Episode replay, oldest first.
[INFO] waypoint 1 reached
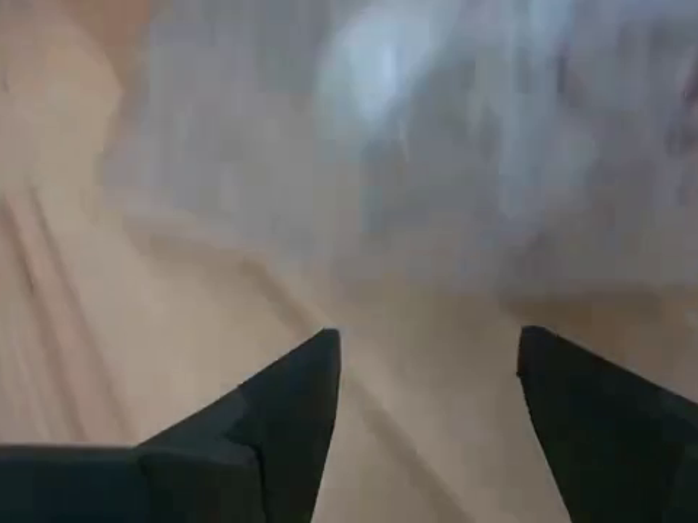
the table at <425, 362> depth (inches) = 5.8
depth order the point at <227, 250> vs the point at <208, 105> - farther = point at <208, 105>
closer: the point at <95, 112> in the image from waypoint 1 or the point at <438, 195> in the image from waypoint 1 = point at <438, 195> in the image from waypoint 1
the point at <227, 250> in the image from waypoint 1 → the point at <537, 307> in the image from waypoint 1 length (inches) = 4.5
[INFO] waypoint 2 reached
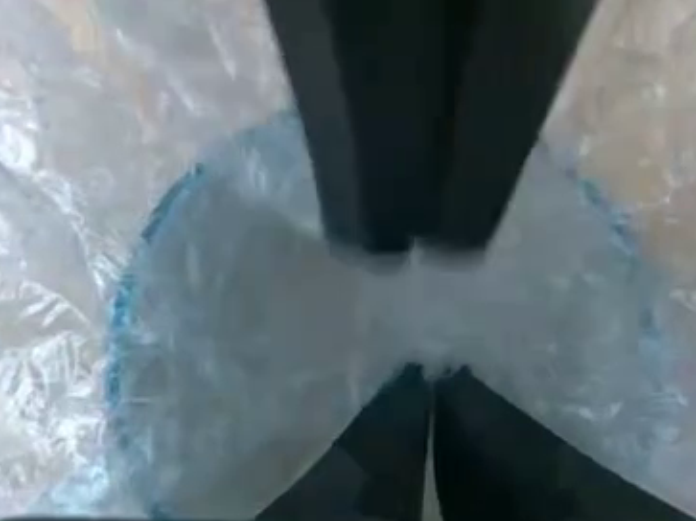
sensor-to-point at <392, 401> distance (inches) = 3.4
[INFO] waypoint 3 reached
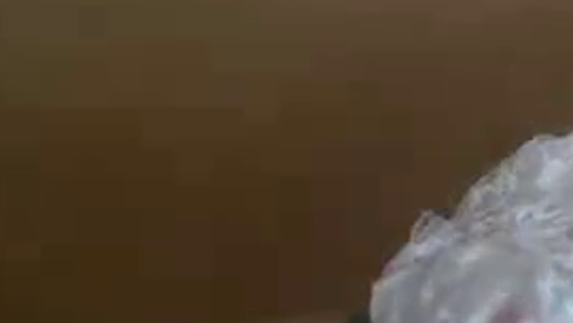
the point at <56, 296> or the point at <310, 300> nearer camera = point at <56, 296>
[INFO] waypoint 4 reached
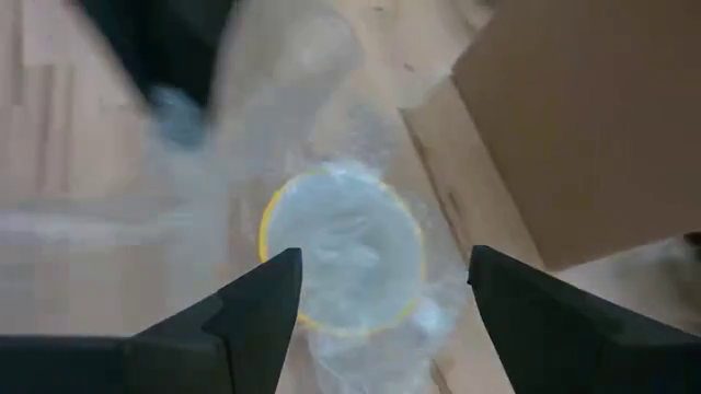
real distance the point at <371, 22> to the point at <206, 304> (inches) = 17.7
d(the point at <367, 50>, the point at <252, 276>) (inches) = 15.3
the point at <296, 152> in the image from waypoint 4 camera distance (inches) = 12.7
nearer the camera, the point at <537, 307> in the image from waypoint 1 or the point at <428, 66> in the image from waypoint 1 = point at <537, 307> in the image from waypoint 1
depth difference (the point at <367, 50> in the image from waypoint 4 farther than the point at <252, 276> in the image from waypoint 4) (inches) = 13.2
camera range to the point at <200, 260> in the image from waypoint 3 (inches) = 11.9
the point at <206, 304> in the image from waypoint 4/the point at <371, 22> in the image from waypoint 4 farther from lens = point at <371, 22> in the image from waypoint 4
